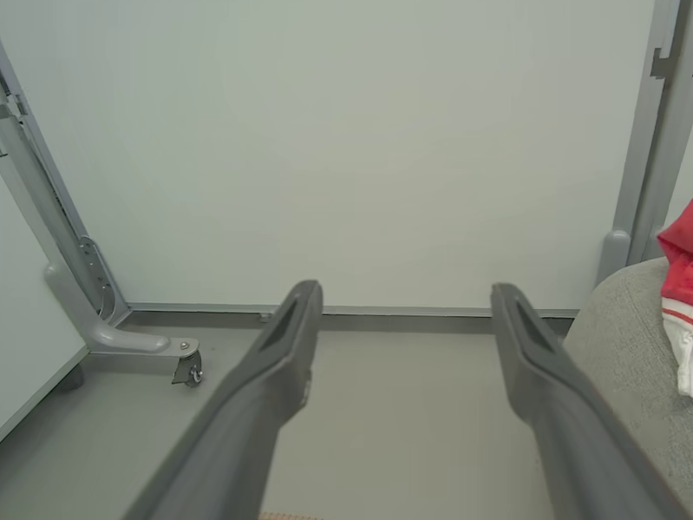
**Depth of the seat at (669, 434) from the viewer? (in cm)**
26.2 cm

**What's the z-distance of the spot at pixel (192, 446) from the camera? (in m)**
0.069 m

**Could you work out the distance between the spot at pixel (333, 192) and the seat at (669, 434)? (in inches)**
24.0 in

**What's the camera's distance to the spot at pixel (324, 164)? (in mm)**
744 mm

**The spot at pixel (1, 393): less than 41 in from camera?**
Yes

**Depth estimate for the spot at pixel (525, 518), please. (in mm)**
525 mm

